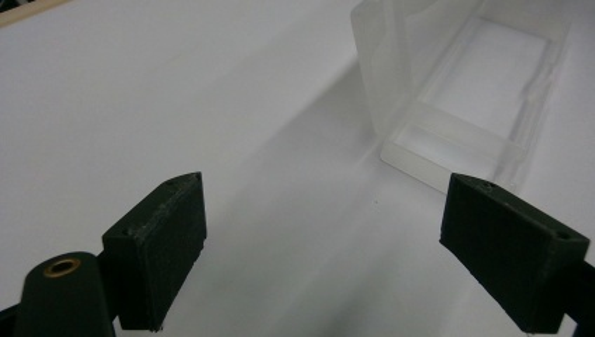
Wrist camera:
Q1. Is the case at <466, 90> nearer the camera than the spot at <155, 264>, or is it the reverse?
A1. The spot at <155, 264> is closer.

